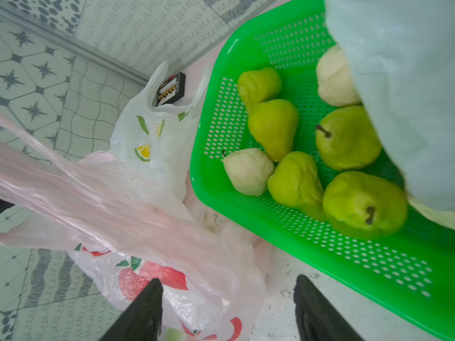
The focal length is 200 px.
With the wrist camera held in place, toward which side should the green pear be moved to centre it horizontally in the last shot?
left
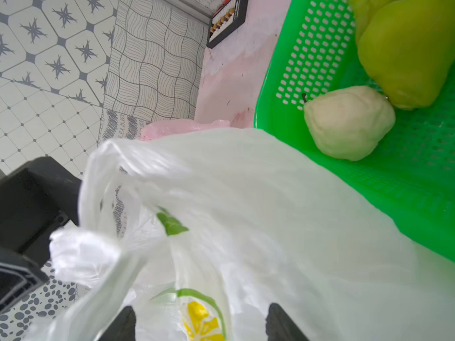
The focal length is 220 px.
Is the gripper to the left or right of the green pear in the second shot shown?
left
